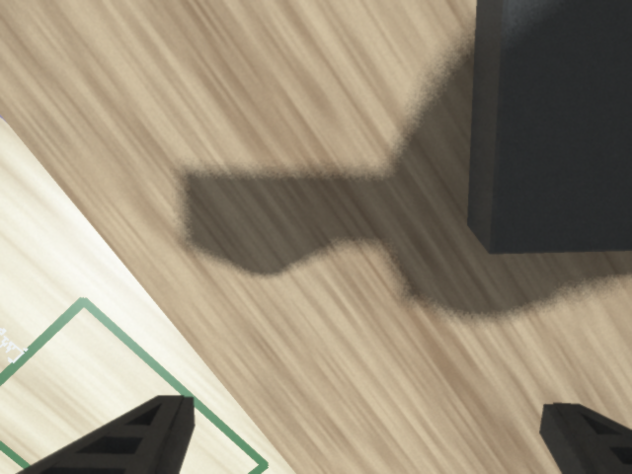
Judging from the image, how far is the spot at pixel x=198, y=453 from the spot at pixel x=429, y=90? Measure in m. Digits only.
0.12
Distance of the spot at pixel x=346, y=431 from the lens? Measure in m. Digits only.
0.17
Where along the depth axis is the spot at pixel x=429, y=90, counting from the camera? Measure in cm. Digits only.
14
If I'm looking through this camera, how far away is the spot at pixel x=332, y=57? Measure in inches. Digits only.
6
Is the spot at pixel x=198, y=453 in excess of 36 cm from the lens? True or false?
false
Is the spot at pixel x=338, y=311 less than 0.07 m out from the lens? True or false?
false
